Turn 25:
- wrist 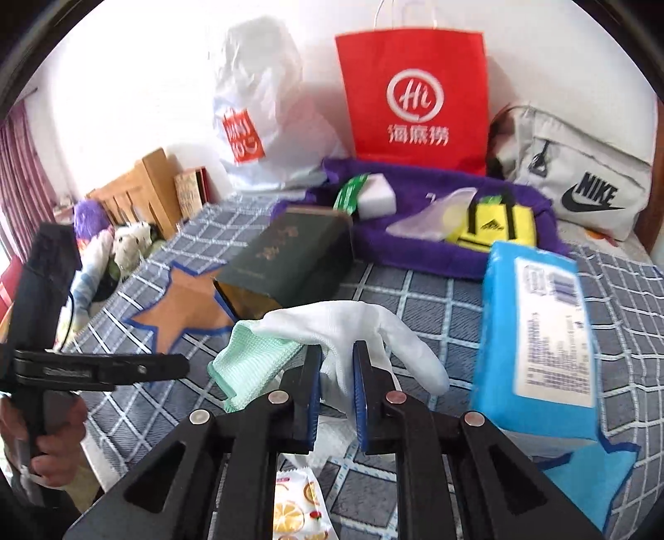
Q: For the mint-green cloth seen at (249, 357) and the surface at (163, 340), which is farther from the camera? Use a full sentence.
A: Of the pair the mint-green cloth seen at (249, 357) and the surface at (163, 340), the one farther out is the surface at (163, 340).
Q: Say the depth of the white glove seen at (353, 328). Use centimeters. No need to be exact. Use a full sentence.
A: The white glove seen at (353, 328) is at a depth of 12 cm.
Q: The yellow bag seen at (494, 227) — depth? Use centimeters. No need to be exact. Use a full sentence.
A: The yellow bag seen at (494, 227) appears at a camera distance of 24 cm.
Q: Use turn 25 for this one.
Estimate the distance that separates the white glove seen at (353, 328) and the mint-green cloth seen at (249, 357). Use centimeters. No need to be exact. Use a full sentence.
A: Measured in 3D, the distance from the white glove seen at (353, 328) to the mint-green cloth seen at (249, 357) is 6 cm.
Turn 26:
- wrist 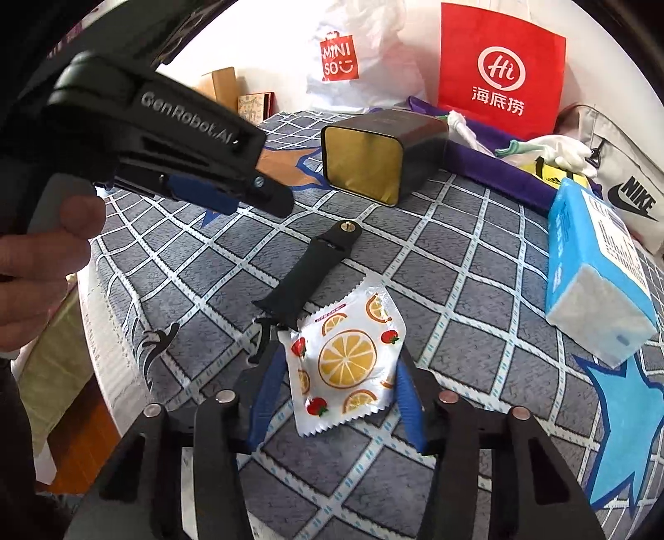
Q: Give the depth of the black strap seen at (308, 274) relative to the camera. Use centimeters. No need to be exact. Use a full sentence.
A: In this image, the depth of the black strap seen at (308, 274) is roughly 15 cm.
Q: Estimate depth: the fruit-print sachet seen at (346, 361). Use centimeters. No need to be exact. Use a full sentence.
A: The estimated depth of the fruit-print sachet seen at (346, 361) from the camera is 11 cm.
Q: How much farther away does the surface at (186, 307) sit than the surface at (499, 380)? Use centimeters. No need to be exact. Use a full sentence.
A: The depth of the surface at (186, 307) exceeds that of the surface at (499, 380) by 4 cm.
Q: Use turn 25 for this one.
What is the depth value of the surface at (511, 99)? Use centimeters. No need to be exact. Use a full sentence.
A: Seen from the camera, the surface at (511, 99) lies at a depth of 30 cm.
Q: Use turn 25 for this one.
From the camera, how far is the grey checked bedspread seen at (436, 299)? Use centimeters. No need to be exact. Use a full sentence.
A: The range from the camera to the grey checked bedspread seen at (436, 299) is 22 cm.
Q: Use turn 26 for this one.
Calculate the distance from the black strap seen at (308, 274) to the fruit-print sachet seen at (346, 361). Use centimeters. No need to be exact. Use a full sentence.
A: The actual distance between the black strap seen at (308, 274) and the fruit-print sachet seen at (346, 361) is close to 6 cm.
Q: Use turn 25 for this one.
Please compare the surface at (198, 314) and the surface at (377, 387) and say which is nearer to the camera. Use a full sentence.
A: Depth-wise, of the surface at (198, 314) and the surface at (377, 387), the nearer is the surface at (377, 387).
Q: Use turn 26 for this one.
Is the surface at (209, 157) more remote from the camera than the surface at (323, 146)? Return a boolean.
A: false
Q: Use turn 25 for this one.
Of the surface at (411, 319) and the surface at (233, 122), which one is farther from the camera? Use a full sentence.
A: Seen from the camera, of the surface at (233, 122) and the surface at (411, 319) the further one is the surface at (233, 122).
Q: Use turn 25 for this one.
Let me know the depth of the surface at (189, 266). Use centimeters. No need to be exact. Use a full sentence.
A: From the lens, the surface at (189, 266) is about 32 cm away.
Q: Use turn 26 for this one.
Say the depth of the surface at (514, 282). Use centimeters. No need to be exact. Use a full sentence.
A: In camera coordinates, the surface at (514, 282) has a depth of 15 cm.
